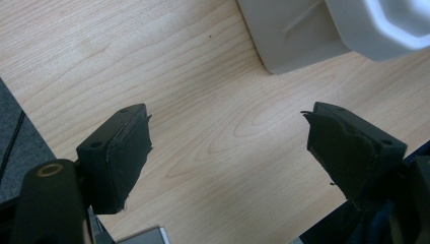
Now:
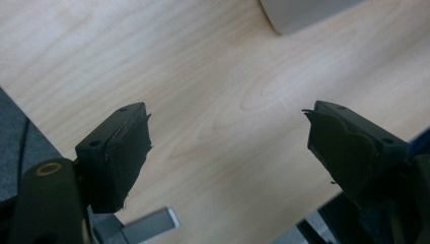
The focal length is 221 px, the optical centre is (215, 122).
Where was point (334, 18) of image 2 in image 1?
[316, 64]
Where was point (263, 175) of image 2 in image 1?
[251, 199]
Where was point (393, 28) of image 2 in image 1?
[366, 76]
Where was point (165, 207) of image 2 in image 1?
[157, 226]
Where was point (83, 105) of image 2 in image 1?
[91, 123]
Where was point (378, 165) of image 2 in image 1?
on the gripper
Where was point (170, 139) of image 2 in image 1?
[168, 160]
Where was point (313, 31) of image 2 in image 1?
[299, 72]
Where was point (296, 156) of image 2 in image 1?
[282, 182]
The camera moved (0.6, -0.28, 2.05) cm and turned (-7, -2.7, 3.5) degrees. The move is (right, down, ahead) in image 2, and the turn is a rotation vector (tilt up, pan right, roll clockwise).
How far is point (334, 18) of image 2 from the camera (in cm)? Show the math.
Match in image 1: (316, 64)
Lens distortion: small
With the camera's turn undone = (316, 64) rotated by (7, 2.7, -3.5) degrees = (329, 25)
Disparity in y = 25 - 18 = 7 px, too small to triangulate
Depth ≈ 19.7 cm
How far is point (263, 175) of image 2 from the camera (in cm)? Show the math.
Match in image 1: (251, 199)
Lens distortion: small
With the camera's turn undone = (251, 199) rotated by (7, 2.7, -3.5) degrees = (264, 168)
Disparity in y = 168 - 175 = -7 px, too small to triangulate
Depth ≈ 21.1 cm
